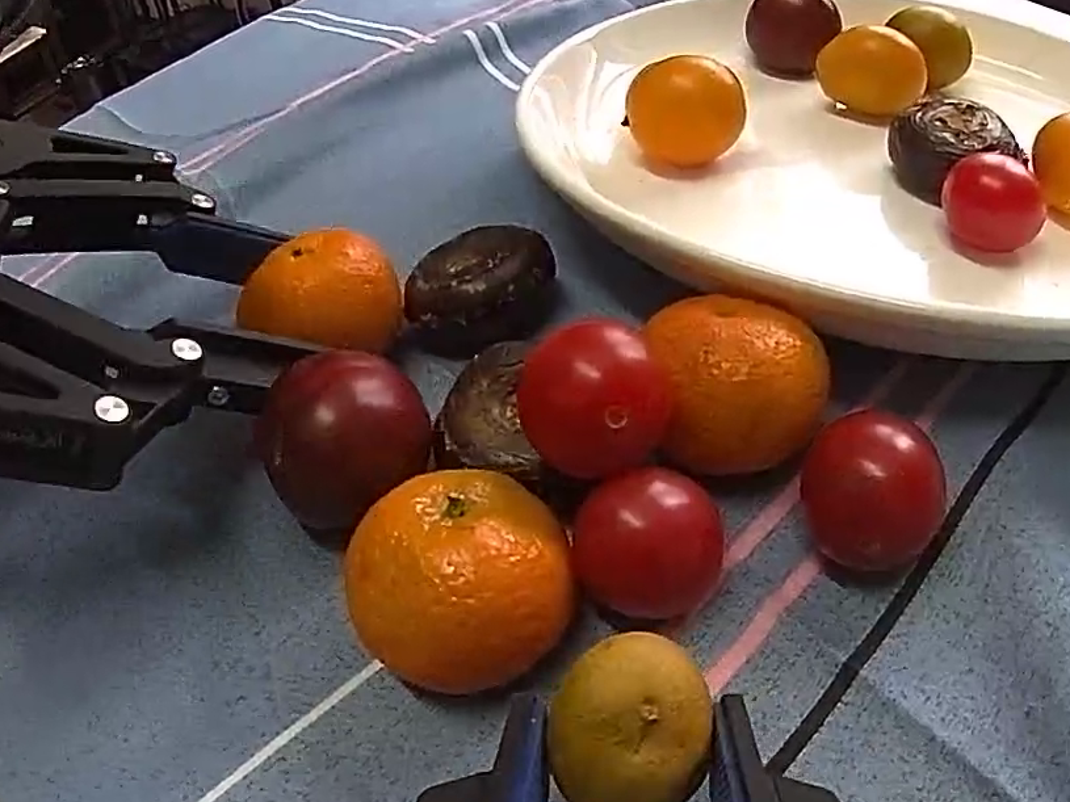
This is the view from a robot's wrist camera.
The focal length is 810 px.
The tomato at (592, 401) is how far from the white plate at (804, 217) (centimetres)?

12.6 centimetres

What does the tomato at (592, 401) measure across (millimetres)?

28 millimetres

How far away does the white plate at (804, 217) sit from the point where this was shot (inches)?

9.0 inches

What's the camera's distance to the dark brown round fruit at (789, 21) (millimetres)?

277 millimetres

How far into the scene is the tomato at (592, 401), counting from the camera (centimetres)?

14.2 centimetres

